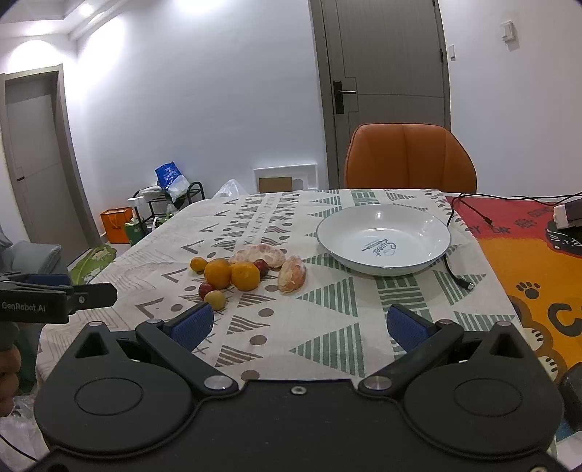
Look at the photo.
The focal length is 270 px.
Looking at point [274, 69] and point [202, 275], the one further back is point [274, 69].
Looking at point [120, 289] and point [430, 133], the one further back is point [430, 133].
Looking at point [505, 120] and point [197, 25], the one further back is point [197, 25].
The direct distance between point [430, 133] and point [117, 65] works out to 98 inches.
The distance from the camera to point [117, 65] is 64 inches.
